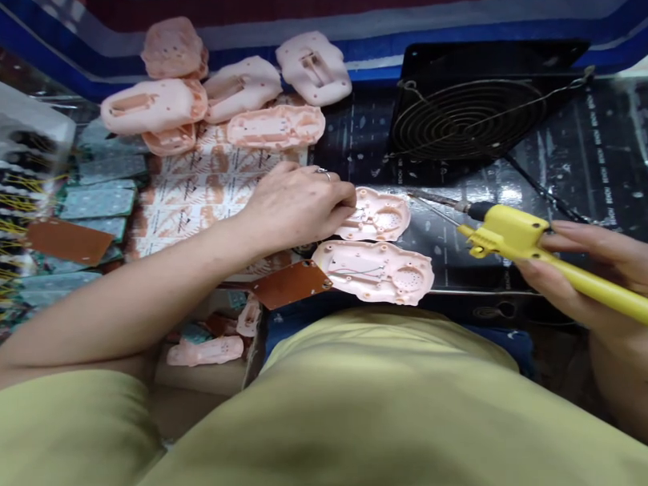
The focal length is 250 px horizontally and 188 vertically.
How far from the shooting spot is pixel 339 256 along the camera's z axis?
0.855 ft

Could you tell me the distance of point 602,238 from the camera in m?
0.132

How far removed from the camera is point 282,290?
0.266m

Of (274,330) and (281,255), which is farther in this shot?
(274,330)

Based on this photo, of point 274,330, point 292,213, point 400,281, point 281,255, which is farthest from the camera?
point 274,330

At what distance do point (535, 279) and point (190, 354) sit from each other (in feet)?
2.513

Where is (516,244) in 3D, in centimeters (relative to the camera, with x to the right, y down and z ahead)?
(13.2, 0.1, 16.8)

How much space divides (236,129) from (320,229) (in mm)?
221

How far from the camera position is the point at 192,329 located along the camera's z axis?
0.700 meters

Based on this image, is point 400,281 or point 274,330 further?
point 274,330

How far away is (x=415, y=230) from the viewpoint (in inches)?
10.37

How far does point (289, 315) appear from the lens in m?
0.432

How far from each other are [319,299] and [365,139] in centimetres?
31.1

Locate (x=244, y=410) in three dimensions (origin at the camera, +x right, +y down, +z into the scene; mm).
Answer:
(-53, 150, 180)

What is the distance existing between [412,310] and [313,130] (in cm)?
33.5

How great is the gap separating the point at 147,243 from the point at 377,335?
0.974 ft

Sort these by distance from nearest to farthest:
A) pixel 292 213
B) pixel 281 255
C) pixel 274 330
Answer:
pixel 292 213, pixel 281 255, pixel 274 330

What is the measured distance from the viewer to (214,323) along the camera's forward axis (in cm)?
69.1

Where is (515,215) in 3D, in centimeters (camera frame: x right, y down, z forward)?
(13.1, -2.5, 16.7)

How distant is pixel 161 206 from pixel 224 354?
529 mm

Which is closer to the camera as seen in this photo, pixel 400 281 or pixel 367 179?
pixel 400 281

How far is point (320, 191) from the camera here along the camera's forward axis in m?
0.187

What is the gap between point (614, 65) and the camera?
23.3cm
